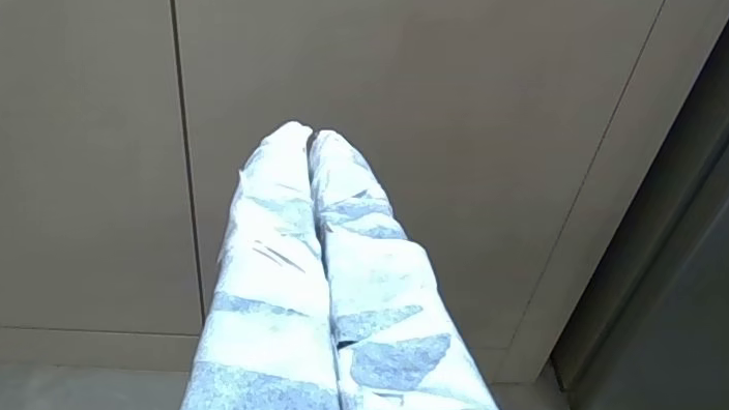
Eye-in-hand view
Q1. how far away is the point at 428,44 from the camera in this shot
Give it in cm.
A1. 78.3

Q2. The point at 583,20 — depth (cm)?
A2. 77.5

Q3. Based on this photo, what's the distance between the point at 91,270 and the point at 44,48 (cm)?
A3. 41.9

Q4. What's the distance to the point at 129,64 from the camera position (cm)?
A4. 78.9

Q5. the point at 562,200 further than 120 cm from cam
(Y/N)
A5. N

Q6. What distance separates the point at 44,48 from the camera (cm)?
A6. 76.5

